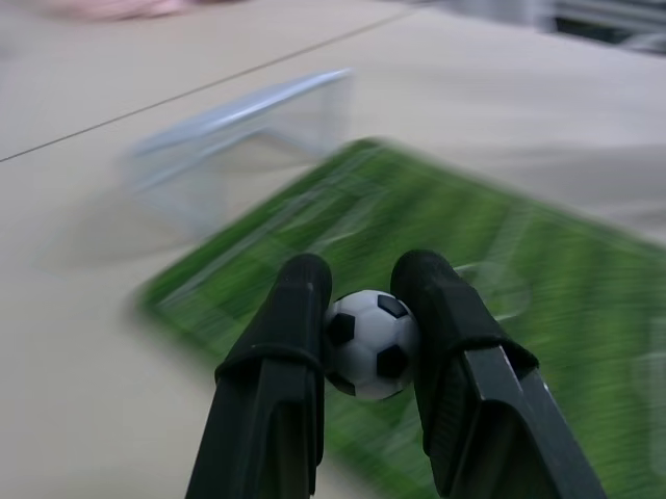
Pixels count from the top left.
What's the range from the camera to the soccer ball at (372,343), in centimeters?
7.5
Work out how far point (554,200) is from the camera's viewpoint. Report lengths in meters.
0.243
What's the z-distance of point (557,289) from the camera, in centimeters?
18.5
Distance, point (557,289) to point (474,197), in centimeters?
7.6
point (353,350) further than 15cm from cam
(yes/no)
No.
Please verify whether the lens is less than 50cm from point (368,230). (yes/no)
Yes.
